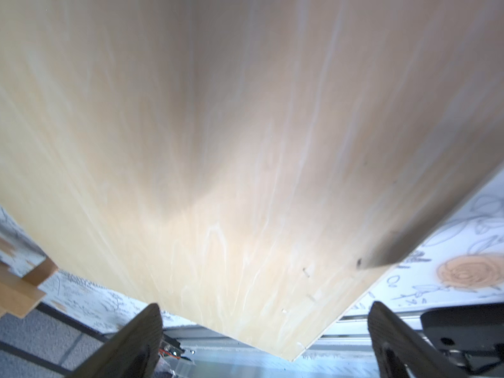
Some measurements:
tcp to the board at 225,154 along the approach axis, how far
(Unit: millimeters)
Approx. 25 mm.
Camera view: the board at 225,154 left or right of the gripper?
Easy: left.
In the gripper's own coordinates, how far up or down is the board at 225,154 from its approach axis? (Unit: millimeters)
Go 61 mm up.
